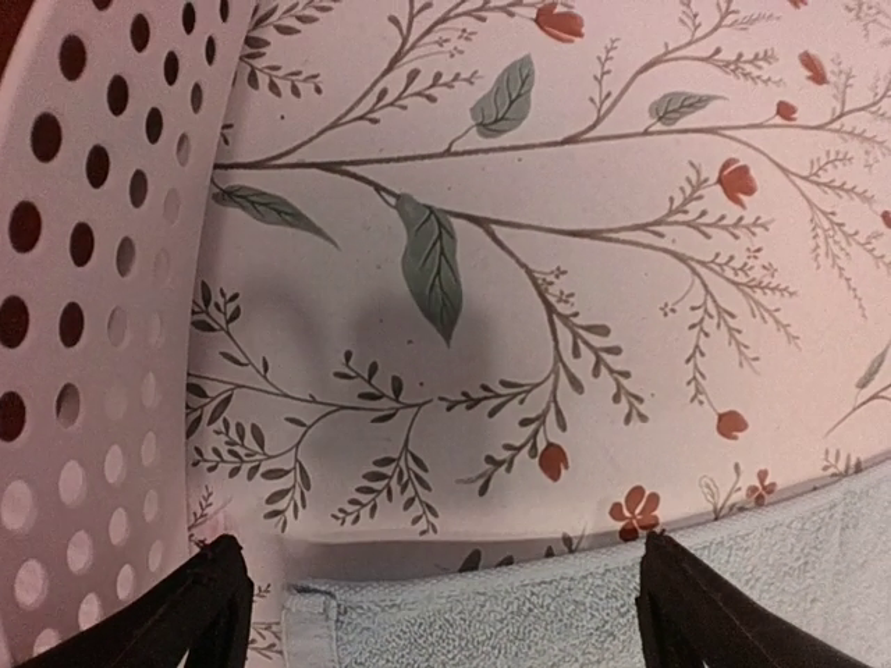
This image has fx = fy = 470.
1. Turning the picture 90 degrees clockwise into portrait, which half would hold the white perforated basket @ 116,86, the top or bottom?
top
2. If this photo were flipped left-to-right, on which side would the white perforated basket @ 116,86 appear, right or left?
right
